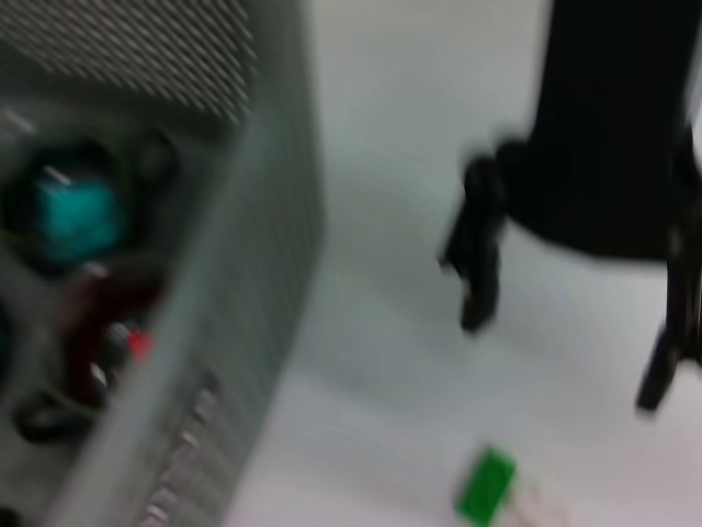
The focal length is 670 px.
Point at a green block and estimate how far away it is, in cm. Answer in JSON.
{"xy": [485, 485], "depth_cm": 30.7}
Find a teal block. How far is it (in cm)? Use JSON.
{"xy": [75, 214], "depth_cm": 35.5}
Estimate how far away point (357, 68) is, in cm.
42.4
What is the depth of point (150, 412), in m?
0.180
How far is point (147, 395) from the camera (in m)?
0.181
